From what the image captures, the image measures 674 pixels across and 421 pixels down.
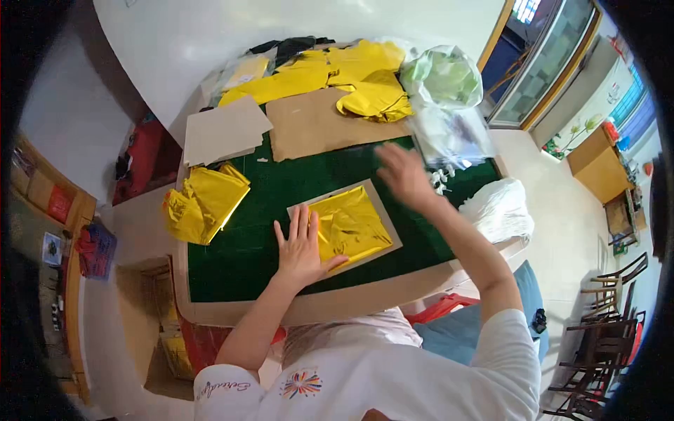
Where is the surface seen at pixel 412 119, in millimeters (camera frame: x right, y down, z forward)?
(205, -247, 544)

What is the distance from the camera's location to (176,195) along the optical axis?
43.1 cm

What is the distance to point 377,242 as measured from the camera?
1.368 ft

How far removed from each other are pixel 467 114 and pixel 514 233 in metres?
0.374

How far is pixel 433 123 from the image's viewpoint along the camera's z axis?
1.748ft

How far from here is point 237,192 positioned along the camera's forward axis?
436 mm

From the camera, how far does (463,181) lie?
18.85 inches

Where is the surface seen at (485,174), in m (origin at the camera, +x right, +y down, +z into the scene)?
(0.403, -0.091, 0.488)

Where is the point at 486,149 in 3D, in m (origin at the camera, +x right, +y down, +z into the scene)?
(0.423, -0.167, 0.496)

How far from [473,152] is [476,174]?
0.060m

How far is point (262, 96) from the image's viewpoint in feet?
1.887

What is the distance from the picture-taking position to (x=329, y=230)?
1.405 ft

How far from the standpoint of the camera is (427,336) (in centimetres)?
52.1

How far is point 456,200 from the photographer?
1.508 feet

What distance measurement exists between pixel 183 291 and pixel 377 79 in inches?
31.79

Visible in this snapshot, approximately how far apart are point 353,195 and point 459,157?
0.286m
